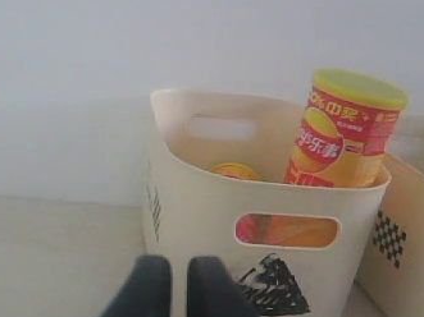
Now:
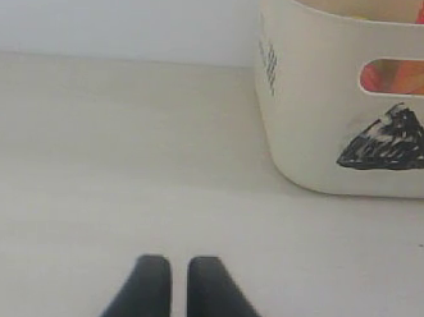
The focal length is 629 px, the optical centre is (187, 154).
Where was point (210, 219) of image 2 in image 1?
out of view
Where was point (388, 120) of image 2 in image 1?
[262, 269]
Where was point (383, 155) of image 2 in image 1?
[259, 302]
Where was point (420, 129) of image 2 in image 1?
[291, 278]
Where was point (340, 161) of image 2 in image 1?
hidden
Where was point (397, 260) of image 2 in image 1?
out of view
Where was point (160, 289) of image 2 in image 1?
on the gripper
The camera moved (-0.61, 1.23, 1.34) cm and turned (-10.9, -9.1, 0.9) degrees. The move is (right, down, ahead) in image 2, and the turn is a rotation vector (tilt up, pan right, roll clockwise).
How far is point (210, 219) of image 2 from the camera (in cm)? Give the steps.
Same point in image 1: out of view, so can't triangulate
Depth ~ 29.7 cm
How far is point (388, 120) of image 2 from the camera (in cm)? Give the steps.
Same point in image 1: (262, 269)
Lens distortion: small
With the camera's turn undone = (262, 269) rotated by (10.9, 9.1, -0.9) degrees = (365, 148)
Shift in y = 148 - 120 = 28 px
Pixels from centre = 148 - 154 = -6 px
Depth = (focal length * move down - pixels from centre * move ahead) / shift = (629 * 1.23 - (-6) * 1.34) / 28 = (773.67 - (-8.04)) / 28 = 781.71 / 28 = 27.9 cm
